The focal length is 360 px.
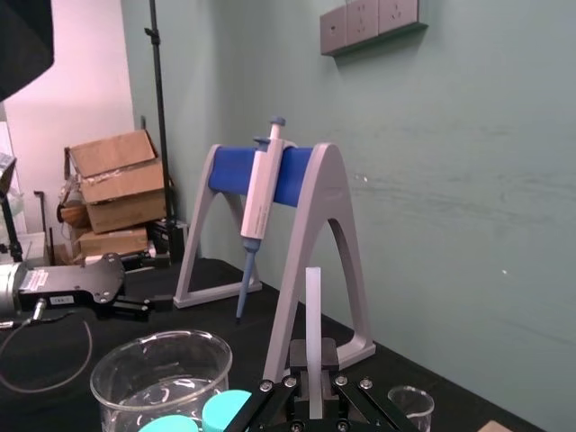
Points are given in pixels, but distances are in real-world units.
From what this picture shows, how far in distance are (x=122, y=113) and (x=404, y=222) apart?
2.259 m

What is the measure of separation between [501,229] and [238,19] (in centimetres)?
103.8

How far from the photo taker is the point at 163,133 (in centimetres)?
111.5

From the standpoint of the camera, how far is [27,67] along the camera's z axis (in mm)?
1040

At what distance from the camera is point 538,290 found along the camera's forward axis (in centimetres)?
56.3

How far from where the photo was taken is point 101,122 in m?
2.325

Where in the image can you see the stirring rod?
[312, 315]

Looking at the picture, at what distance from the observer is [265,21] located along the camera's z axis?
104.8 cm

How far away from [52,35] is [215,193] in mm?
947

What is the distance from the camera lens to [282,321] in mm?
380

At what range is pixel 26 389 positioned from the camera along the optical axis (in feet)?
1.323

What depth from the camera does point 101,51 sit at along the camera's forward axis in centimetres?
224.5

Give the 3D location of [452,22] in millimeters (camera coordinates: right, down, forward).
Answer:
(282, -349, 616)

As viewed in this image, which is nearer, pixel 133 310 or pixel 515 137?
pixel 133 310

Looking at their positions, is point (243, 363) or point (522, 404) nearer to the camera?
point (243, 363)

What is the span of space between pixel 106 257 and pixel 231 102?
0.985 meters

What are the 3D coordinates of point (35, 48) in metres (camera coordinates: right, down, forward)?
(-0.767, -0.521, 1.053)

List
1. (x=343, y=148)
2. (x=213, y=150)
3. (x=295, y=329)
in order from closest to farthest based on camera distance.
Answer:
(x=295, y=329) < (x=213, y=150) < (x=343, y=148)
